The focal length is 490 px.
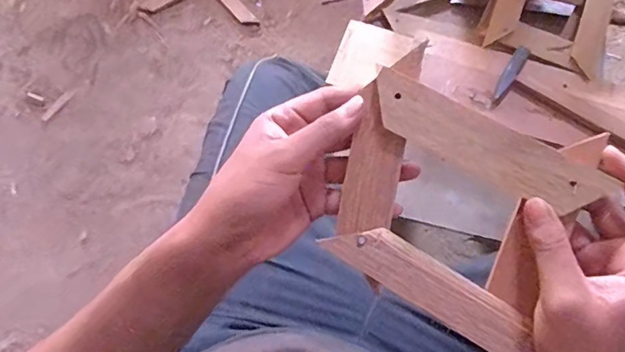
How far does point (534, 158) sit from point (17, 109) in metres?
1.281

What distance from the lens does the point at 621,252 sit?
0.901 ft

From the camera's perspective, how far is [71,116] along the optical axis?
1.238 m

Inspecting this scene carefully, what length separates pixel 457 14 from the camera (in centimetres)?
70.6

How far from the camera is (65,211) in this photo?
1.172 metres

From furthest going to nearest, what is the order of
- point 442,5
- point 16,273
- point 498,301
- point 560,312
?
point 16,273 > point 442,5 > point 498,301 > point 560,312

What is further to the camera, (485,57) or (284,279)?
(485,57)

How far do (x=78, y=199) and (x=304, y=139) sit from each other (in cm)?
100.8

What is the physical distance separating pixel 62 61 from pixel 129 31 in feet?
0.567

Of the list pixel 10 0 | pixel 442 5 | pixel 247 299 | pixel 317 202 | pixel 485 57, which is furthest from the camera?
pixel 10 0

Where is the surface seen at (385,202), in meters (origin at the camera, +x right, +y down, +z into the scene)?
(0.050, 0.017, 0.322)

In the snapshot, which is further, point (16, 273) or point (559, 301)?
point (16, 273)

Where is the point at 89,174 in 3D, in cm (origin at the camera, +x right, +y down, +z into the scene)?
(-49.2, -0.7, 118.2)

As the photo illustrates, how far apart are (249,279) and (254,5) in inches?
36.27

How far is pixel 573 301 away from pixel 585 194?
6.5 centimetres

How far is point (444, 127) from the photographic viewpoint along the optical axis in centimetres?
29.9

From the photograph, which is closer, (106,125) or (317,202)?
(317,202)

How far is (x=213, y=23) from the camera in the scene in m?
1.230

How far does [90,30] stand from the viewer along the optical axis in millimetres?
1287

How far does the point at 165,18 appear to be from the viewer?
1266mm

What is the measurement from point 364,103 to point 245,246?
0.119m

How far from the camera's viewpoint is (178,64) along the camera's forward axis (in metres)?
1.231

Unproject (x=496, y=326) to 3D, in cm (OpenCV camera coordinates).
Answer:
(11.9, 9.6, 30.4)
